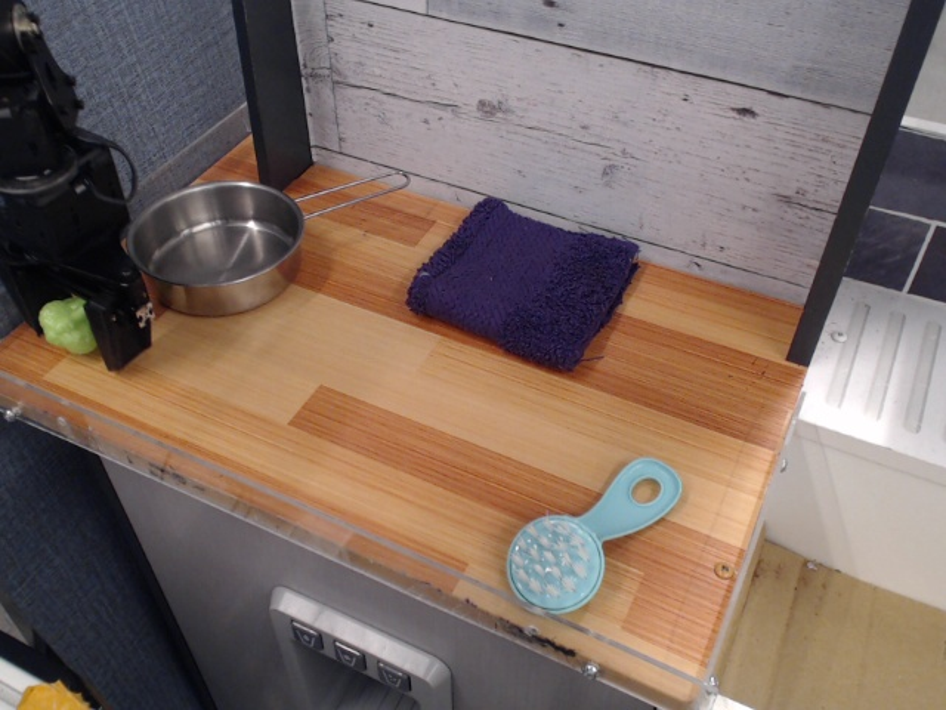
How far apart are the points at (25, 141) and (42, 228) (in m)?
0.043
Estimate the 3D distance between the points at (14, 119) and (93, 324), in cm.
10.5
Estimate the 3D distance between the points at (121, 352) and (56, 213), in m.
0.076
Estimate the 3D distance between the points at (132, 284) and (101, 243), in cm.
3.2
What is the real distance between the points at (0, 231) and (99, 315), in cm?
6.9
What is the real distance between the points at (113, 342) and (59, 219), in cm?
6.4
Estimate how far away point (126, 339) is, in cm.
46.2
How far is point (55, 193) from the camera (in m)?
0.410
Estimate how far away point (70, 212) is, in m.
0.422
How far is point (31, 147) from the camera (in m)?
0.391
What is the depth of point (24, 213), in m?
0.414
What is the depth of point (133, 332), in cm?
46.5
